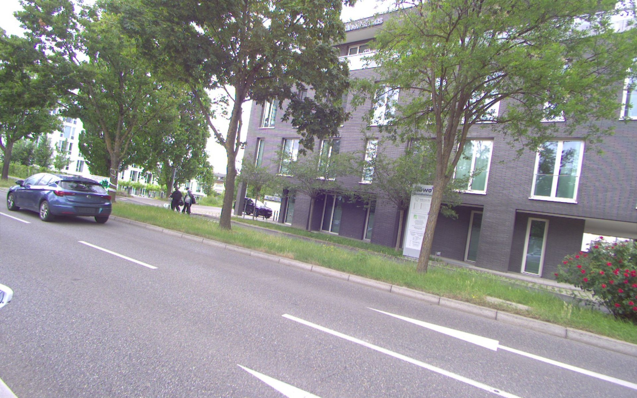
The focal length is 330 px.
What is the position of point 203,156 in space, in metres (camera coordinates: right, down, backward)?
(-13.49, -5.78, -38.05)

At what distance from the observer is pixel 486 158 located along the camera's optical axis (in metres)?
16.5

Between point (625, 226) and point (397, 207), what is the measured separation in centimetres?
1024

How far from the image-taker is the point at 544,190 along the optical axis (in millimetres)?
14788

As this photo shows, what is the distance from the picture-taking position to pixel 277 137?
966 inches

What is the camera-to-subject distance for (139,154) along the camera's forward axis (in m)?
30.8

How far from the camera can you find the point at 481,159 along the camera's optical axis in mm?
16592

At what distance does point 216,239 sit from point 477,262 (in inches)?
488

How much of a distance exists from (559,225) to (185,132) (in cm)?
3187

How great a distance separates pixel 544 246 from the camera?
15.8 m

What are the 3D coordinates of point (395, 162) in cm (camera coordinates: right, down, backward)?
(369, -217, -1602)

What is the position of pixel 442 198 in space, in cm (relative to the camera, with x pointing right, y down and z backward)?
(324, -24, -865)

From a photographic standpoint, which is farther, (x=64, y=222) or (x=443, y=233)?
(x=443, y=233)

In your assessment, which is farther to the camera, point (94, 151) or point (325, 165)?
point (94, 151)

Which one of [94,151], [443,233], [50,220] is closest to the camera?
[50,220]

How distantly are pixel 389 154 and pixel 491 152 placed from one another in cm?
536

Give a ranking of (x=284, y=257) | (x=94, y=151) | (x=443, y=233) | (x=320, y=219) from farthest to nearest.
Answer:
1. (x=94, y=151)
2. (x=320, y=219)
3. (x=443, y=233)
4. (x=284, y=257)

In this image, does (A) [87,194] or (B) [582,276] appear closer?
(B) [582,276]

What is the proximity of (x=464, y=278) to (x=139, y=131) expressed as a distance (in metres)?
17.7

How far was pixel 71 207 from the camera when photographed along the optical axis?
960 centimetres

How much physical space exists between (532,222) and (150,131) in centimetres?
2103

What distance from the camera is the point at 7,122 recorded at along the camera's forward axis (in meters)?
24.3

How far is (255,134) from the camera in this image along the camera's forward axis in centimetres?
2599
